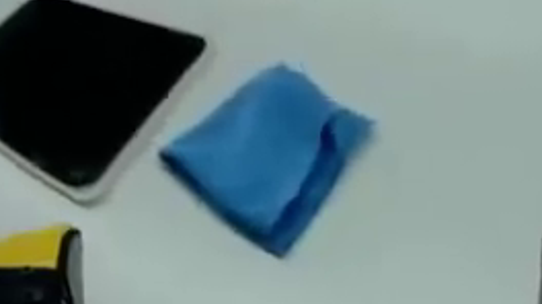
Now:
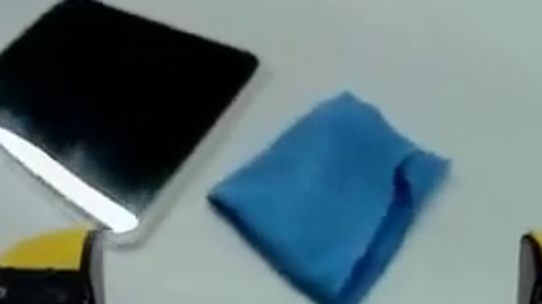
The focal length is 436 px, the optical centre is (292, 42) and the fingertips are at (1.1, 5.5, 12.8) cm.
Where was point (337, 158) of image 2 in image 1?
[272, 119]
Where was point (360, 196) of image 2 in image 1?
[291, 149]
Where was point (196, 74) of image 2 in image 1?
[149, 56]
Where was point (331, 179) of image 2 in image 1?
[266, 136]
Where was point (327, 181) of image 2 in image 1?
[263, 138]
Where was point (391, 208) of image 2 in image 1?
[318, 158]
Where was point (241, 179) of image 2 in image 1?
[188, 139]
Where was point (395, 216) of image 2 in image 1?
[322, 165]
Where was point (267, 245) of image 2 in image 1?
[210, 192]
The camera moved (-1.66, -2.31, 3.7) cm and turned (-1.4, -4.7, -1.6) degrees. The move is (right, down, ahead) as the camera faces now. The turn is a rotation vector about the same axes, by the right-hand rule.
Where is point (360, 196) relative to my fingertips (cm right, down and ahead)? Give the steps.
In image 1: (291, 149)
Lens distortion: too large to triangulate
Depth by eye ~ 21.0 cm
Right of the camera ~ 3.5 cm
Down from the camera ~ 7.8 cm
From the fingertips = (right, down, depth) - fingertips = (3.5, 7.8, 21.0) - (1.1, 5.5, 12.8) = (2.4, 2.3, 8.2) cm
Between the fingers? no
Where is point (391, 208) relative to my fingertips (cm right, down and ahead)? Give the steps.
In image 1: (318, 158)
Lens distortion: too large to triangulate
Depth by eye ~ 20.5 cm
Right of the camera ~ 5.0 cm
Down from the camera ~ 8.4 cm
From the fingertips = (right, down, depth) - fingertips = (5.0, 8.4, 20.5) - (1.1, 5.5, 12.8) = (3.9, 2.9, 7.7) cm
Between the fingers? no
